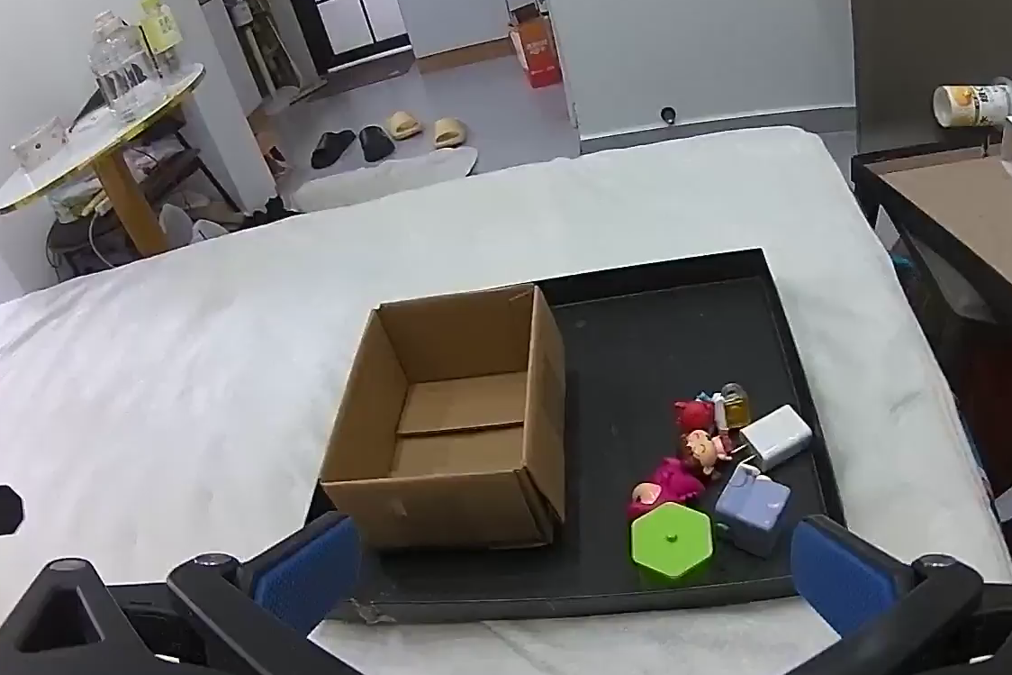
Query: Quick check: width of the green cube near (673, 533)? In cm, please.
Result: about 5.2cm
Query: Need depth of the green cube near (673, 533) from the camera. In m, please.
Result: about 0.424m
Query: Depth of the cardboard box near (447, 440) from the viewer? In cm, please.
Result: about 57.1cm
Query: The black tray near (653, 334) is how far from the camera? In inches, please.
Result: about 24.7in
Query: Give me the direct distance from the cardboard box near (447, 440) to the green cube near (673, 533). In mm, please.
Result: about 231mm
